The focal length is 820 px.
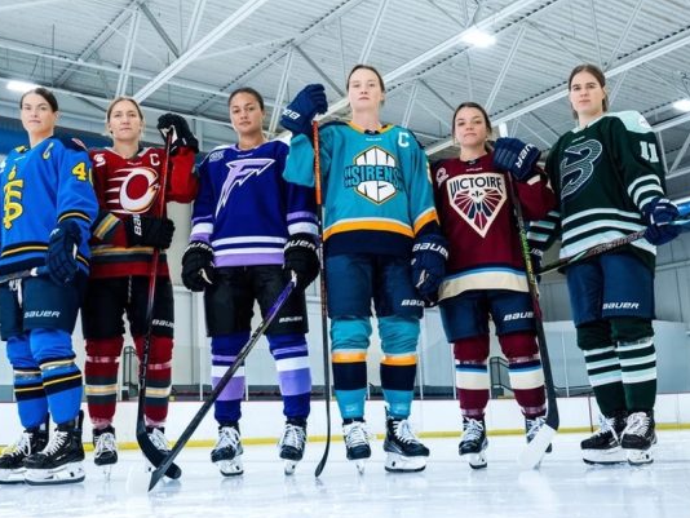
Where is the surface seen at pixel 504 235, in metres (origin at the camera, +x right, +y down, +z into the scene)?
(0.52, -0.08, 2.70)

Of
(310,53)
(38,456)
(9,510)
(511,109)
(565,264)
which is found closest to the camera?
(9,510)

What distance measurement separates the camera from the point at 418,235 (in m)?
2.59

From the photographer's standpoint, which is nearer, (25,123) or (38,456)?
(38,456)

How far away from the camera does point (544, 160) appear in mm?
3062

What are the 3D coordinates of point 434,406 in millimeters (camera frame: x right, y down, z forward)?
(833, 1373, 7716)

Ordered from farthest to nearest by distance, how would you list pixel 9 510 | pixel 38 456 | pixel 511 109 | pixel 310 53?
pixel 511 109
pixel 310 53
pixel 38 456
pixel 9 510

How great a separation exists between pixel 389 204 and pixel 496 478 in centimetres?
88

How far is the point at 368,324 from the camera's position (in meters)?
2.49

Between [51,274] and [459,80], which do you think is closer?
[51,274]

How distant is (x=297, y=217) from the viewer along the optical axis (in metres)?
2.57

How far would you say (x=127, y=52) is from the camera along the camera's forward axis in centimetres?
850

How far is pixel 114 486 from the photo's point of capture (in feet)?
7.38

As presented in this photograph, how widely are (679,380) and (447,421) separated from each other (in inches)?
148

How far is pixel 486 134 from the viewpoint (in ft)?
9.70

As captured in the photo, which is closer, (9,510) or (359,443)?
(9,510)

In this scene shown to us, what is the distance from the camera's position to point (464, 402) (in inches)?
106

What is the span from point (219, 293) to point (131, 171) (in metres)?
0.62

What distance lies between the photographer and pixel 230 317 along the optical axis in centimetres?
257

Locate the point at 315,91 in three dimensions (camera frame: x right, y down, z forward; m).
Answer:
(-0.09, -0.51, 2.51)

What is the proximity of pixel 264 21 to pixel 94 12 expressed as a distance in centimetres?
189

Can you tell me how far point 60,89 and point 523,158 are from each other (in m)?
9.73

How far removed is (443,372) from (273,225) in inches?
233
